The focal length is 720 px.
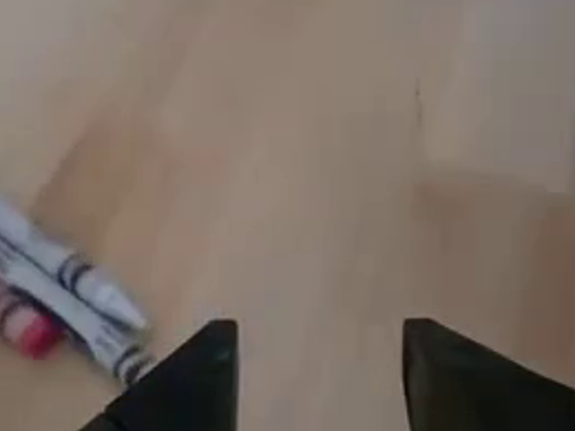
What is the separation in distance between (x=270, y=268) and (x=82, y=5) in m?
0.118

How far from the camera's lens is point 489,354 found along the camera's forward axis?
0.092m

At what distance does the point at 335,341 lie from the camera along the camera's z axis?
6.76 inches

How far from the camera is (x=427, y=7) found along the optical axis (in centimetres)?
24.0

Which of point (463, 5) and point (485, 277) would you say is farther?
point (463, 5)

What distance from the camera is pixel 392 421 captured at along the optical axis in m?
0.161

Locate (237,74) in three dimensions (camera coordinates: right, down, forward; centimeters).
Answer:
(-1.5, -4.3, 22.1)

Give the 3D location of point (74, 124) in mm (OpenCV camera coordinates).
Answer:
(-62, -26, 207)

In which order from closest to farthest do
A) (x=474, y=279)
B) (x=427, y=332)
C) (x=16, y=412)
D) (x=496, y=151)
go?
(x=427, y=332) → (x=16, y=412) → (x=474, y=279) → (x=496, y=151)

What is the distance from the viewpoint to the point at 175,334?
0.561 feet

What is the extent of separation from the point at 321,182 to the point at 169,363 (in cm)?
11.7

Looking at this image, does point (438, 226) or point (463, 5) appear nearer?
point (438, 226)

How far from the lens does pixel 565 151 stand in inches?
8.15

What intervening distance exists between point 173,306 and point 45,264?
34mm

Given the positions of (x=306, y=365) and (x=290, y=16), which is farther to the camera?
(x=290, y=16)

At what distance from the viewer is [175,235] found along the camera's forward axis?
18.7 cm

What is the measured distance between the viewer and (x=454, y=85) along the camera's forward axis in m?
0.220

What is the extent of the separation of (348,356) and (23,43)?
0.470 feet

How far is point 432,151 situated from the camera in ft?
0.674

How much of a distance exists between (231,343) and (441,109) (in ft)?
0.453

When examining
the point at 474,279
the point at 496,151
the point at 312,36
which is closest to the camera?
the point at 474,279

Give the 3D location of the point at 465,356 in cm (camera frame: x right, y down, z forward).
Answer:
(2.3, 1.8, 9.1)

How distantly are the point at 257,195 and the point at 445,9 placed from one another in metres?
0.098
